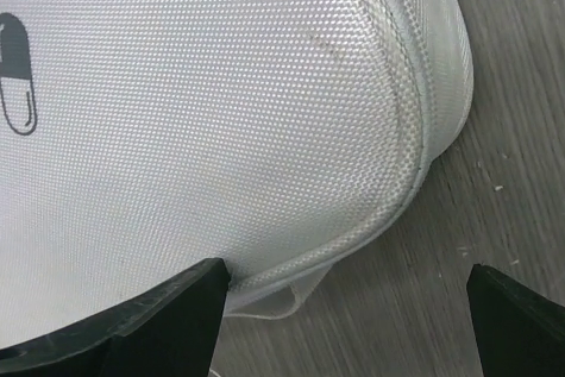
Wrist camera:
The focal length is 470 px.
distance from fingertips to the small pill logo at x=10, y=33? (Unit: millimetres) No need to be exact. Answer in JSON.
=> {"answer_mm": 144}
